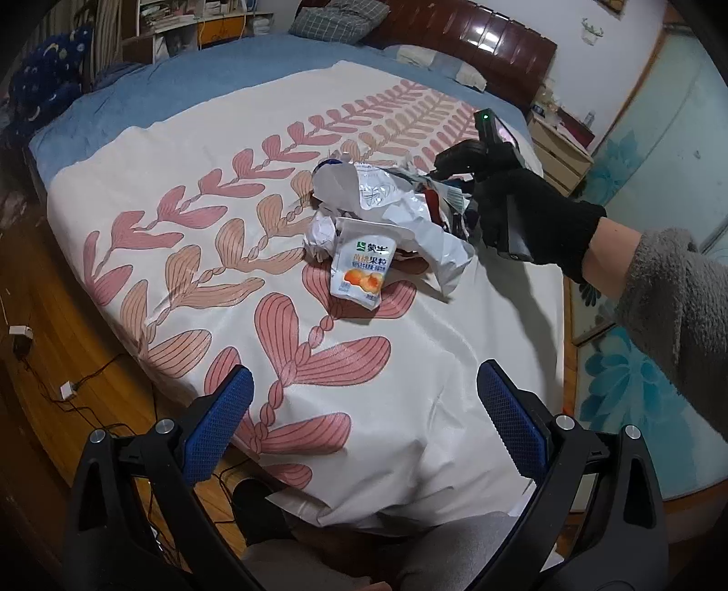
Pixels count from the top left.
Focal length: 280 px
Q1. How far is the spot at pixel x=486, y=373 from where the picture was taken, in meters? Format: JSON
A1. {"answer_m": 0.104}

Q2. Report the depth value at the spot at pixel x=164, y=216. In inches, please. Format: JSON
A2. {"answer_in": 9.6}

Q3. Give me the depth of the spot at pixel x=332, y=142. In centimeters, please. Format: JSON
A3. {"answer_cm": 42.2}

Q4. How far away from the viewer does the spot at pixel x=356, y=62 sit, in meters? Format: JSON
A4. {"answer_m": 0.883}

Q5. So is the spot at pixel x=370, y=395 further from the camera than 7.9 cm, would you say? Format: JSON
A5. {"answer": true}

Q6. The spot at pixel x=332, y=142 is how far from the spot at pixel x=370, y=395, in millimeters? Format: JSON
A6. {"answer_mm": 411}

